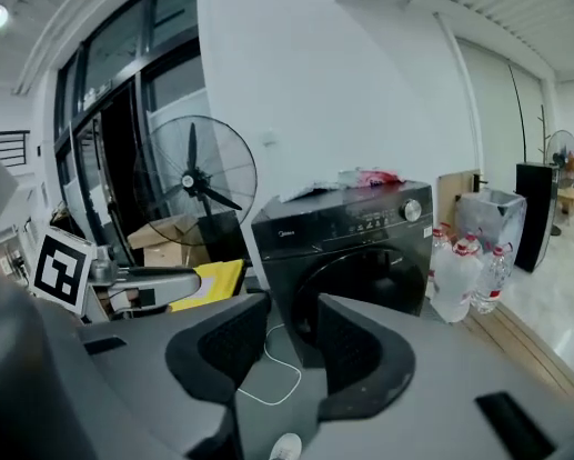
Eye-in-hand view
Q: Please report the distance between the lens and the point at 239,283.
A: The depth of the point at 239,283 is 82 centimetres.
Q: distance from camera to the point at 273,267?
A: From where the picture was taken, the point at 273,267 is about 53 centimetres away.
Q: Distance of the point at 314,107 from the lens?
A: From the viewpoint of this photo, the point at 314,107 is 96 centimetres away.
Q: Find the distance between the point at 241,72 and the camera.
A: From the lens, the point at 241,72 is about 88 centimetres away.
Q: dist the point at 273,267 to the point at 271,323?
A: The straight-line distance between the point at 273,267 and the point at 271,323 is 75 centimetres.
